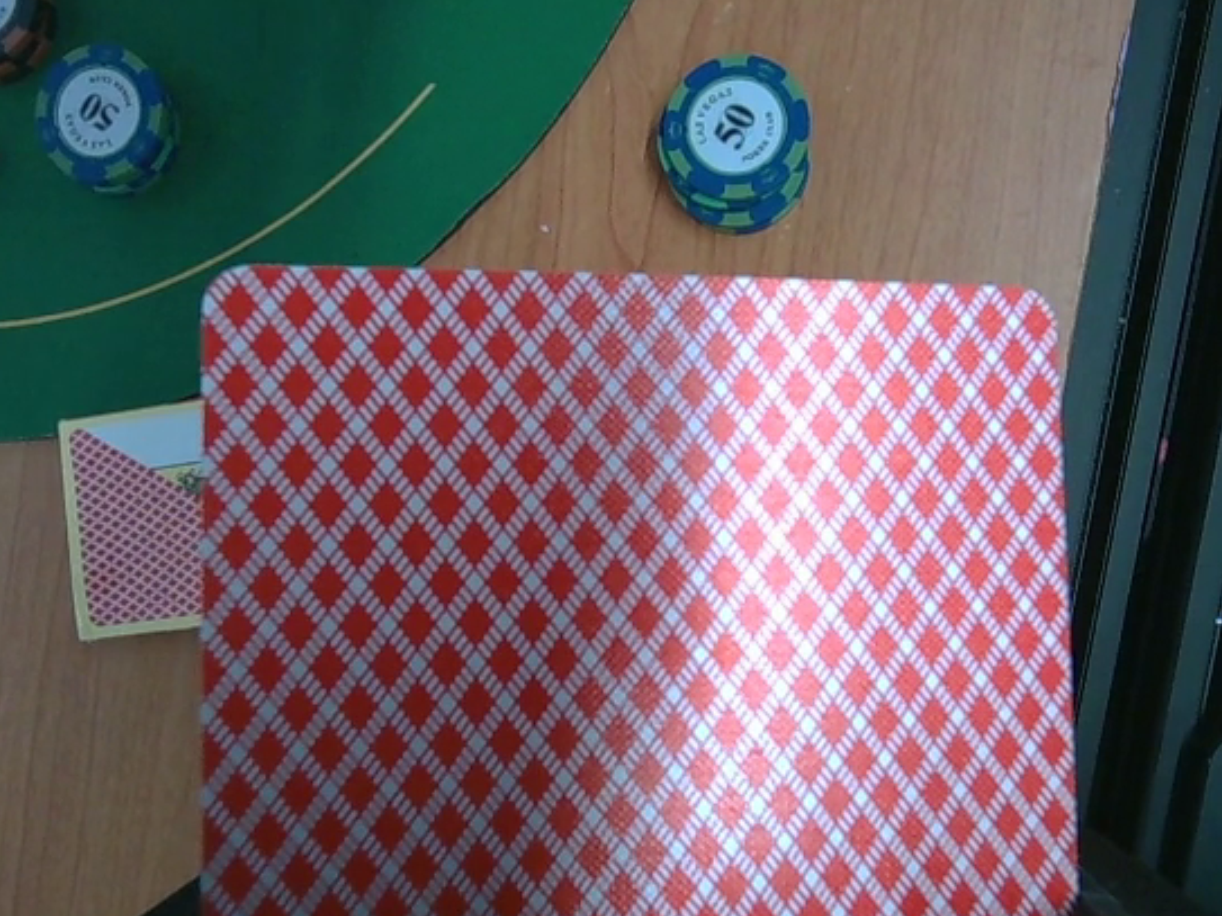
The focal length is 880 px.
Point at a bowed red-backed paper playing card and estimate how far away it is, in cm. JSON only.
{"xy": [640, 705], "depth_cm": 6.2}
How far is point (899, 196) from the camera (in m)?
0.249
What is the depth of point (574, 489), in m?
0.063
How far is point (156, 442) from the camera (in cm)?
25.0
